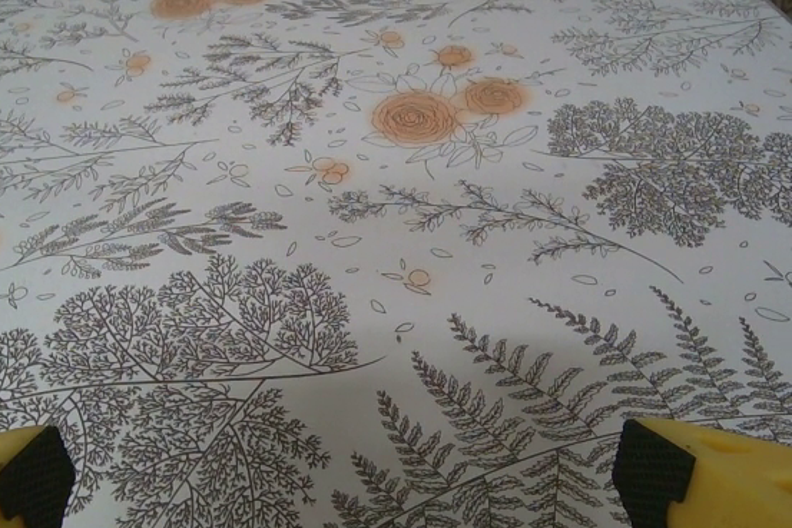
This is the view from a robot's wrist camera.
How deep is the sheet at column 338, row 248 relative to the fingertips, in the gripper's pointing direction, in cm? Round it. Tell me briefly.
About 12 cm, forward only.
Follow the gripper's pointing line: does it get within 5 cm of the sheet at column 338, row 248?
yes
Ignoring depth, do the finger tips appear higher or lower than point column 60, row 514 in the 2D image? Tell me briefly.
The finger tips are higher in the 2D image.
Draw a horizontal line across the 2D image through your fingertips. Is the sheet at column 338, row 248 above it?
Yes.
